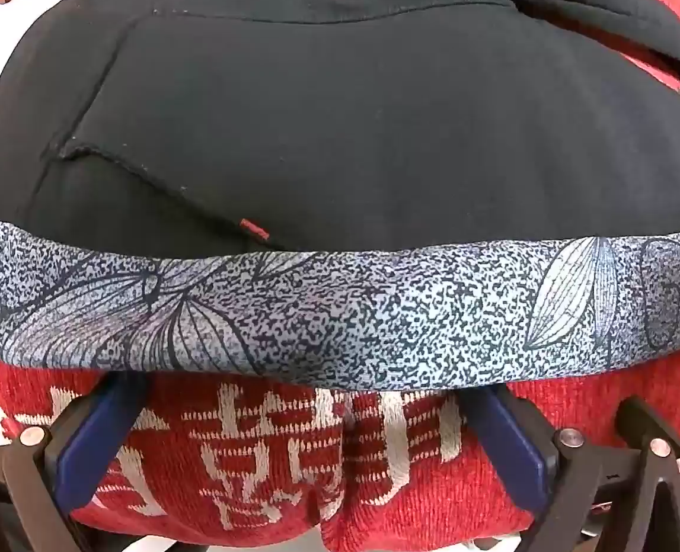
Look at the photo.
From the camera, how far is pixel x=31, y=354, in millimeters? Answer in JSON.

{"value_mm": 70}

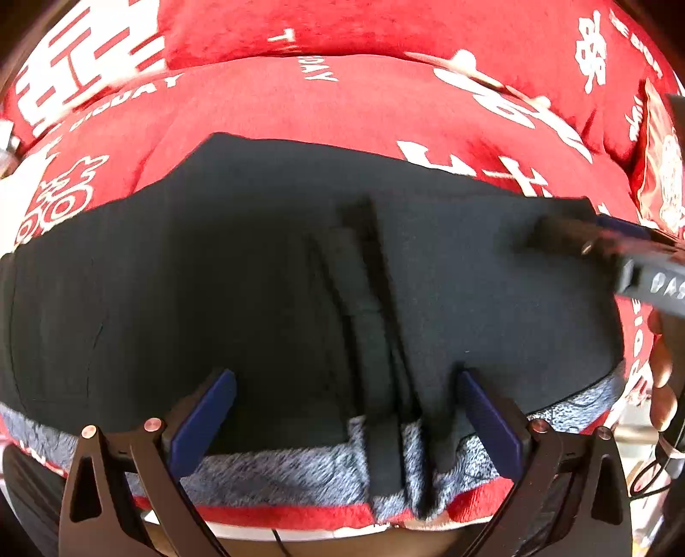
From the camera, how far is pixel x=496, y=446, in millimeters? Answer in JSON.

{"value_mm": 69}

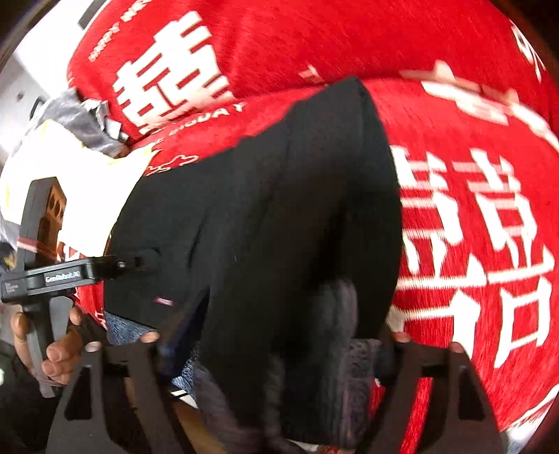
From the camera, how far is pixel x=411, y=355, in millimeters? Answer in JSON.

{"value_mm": 62}

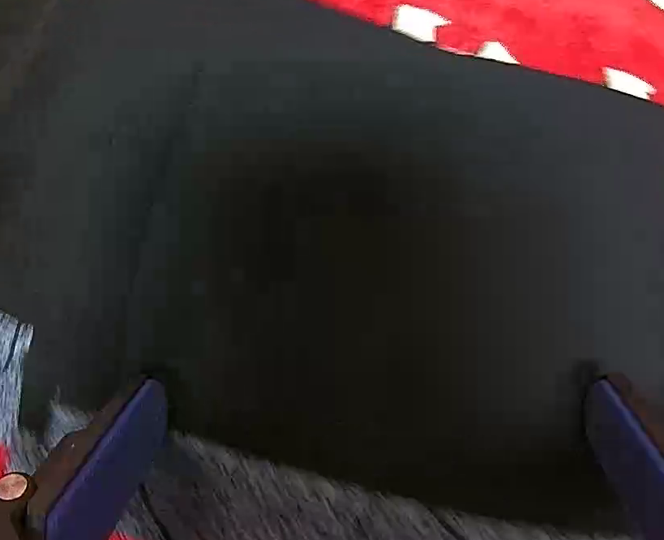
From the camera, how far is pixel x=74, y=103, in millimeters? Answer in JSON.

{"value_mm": 147}

